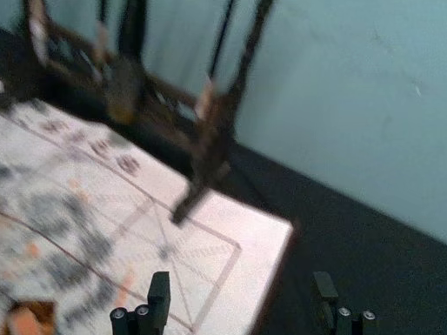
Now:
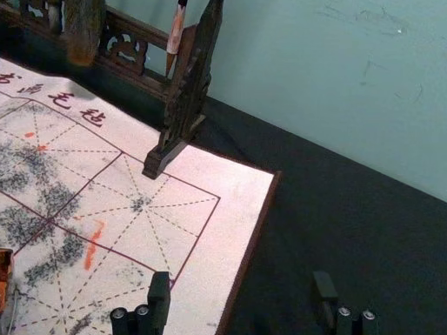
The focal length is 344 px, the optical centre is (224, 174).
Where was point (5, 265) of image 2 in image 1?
[50, 313]
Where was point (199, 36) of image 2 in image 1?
[225, 103]
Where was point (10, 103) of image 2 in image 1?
[57, 152]
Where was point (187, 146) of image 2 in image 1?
[211, 194]
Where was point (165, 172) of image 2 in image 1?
[190, 220]
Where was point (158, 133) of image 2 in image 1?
[186, 181]
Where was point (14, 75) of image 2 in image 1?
[61, 123]
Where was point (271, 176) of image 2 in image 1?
[290, 224]
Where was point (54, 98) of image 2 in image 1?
[95, 147]
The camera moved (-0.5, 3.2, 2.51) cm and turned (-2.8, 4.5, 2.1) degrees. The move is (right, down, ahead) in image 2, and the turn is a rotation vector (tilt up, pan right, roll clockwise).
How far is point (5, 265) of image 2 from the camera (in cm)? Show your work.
In image 1: (50, 313)
Lens distortion: small
With the camera's turn undone = (50, 313) rotated by (2.8, -4.5, -2.1) degrees = (24, 306)
Disparity in y = 306 − 265 = 41 px
Pixels from centre = 306 − 174 = 132 px
Depth = (focal length × move down − pixels from centre × move ahead) ÷ disparity = (344 × 3.2 − 132 × 2.51) ÷ 41 = (1100.8 − 331.32) ÷ 41 = 769.48 ÷ 41 = 18.8 cm
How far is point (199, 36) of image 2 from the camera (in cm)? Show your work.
In image 1: (225, 103)
Lens distortion: small
With the camera's turn undone = (225, 103) rotated by (2.8, -4.5, -2.1) degrees = (195, 86)
Disparity in y = 86 − 36 = 50 px
Pixels from centre = 86 − 174 = -88 px
Depth = (focal length × move down − pixels from centre × move ahead) ÷ disparity = (344 × 3.2 − (-88) × 2.51) ÷ 50 = (1100.8 − (-220.88)) ÷ 50 = 1321.68 ÷ 50 = 26.4 cm
